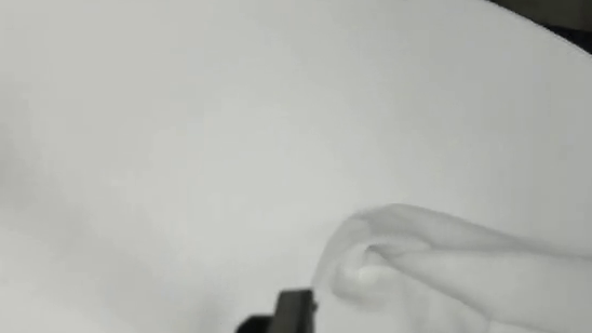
(1) Judge whether the spot at (292, 77) lies more than 1 meter away from the camera.
Solution: No
(2) What is the distance between the camera and the spot at (452, 35)? Reply in plain English.
Solution: Roughly 0.522 meters.
(3) What's the length of the vector from the spot at (457, 241) to the spot at (292, 77)? Reply in plain English.
Solution: Best guess: 0.153 meters.
(4) What's the depth to the spot at (67, 125)? Reply in plain English.
Solution: About 0.547 meters.
(5) Tell me: the spot at (345, 306) or the spot at (192, 177), which is nearer the camera? Reply in plain English.
Solution: The spot at (345, 306) sits closer.
(6) Range to the spot at (457, 241)? Reply in plain English.
Solution: Close to 0.495 meters.
(7) What distance is there between the spot at (67, 125) and the spot at (192, 177)? Reply in plain English.
Solution: I get 0.090 meters.
